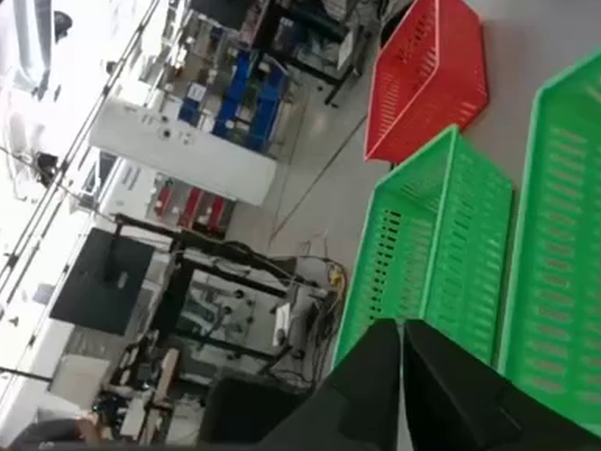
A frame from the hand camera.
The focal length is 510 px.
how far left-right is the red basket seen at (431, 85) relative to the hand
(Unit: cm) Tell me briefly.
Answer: Estimate: 5.2 centimeters to the right.
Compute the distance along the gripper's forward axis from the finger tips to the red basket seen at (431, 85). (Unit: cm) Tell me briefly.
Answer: 33.9 centimeters along the approach axis.
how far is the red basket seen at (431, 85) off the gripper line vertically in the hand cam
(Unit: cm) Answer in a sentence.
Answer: Go 4.2 centimeters up.
